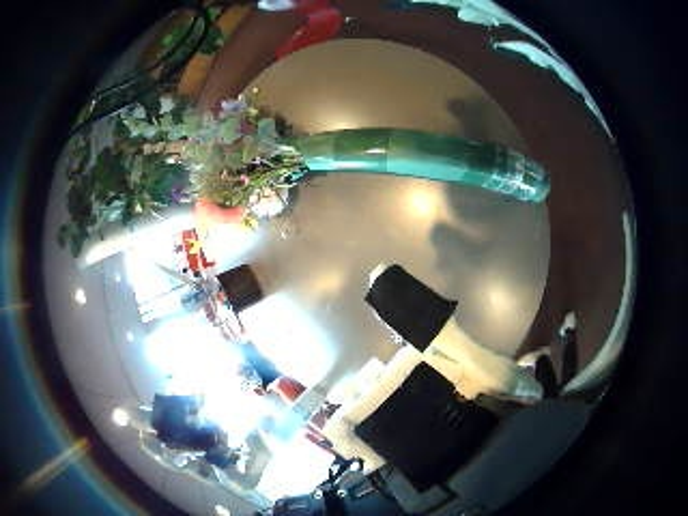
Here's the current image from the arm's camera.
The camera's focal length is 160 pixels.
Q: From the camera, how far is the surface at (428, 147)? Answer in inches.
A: ~3.8 inches
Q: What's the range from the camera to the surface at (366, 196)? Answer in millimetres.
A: ~175 millimetres
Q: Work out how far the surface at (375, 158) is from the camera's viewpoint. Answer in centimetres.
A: ~12.0 centimetres
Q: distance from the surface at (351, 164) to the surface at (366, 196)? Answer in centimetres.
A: ~4.9 centimetres
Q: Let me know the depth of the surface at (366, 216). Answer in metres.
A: ~0.183 metres
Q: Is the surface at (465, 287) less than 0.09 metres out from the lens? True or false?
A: False
